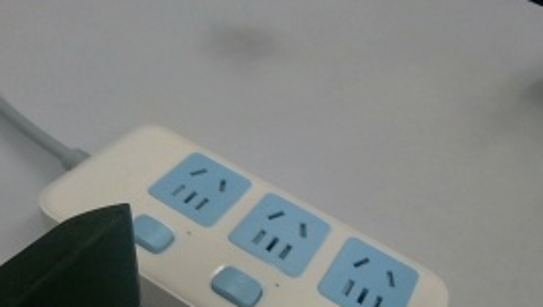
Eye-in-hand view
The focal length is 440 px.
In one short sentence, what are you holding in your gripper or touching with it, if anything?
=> I don't appear to be holding anything, though the dark shape at the lower left overlaps the edge of the power strip in view, so I can't tell if it's touching it.
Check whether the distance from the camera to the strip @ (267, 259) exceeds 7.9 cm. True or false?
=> True.
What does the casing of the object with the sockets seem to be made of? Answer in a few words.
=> Hard plastic
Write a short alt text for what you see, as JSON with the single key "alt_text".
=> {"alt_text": "A white power strip with light blue sockets and switches on a pale grey surface, with a dark green shape at the lower left."}
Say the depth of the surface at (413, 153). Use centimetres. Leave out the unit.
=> 28.4
